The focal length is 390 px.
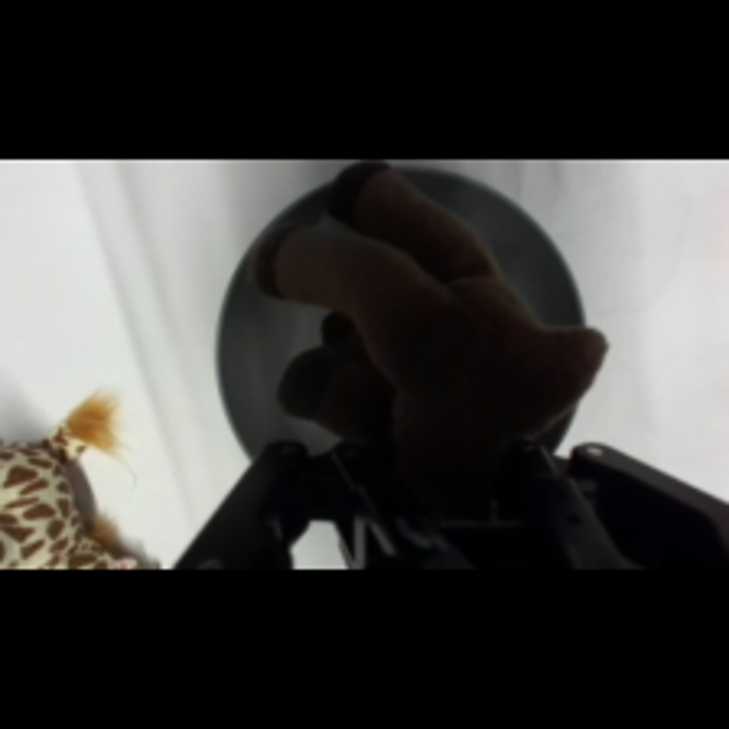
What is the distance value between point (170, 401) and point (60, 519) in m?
0.088

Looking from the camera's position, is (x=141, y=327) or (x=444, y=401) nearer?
(x=444, y=401)

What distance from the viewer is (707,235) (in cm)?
24.5

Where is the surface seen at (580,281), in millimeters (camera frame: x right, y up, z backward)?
(135, 55, -247)

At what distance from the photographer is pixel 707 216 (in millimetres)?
243

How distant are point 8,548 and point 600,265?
369 millimetres

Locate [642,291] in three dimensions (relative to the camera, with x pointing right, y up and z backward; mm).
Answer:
(175, 50, -249)

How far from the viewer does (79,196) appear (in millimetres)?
226

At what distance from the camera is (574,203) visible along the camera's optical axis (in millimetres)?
238

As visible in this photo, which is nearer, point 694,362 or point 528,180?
point 528,180

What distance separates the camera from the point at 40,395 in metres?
0.246

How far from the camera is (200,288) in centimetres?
23.8

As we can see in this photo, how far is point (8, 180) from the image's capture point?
0.223 m

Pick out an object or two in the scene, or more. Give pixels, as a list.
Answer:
- round dark bowl [245,333]
- deer [440,349]

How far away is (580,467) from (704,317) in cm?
21.7

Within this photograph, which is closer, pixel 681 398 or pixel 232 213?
pixel 232 213

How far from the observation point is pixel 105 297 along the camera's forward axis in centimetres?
23.7

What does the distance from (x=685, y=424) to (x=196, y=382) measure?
32.5 centimetres
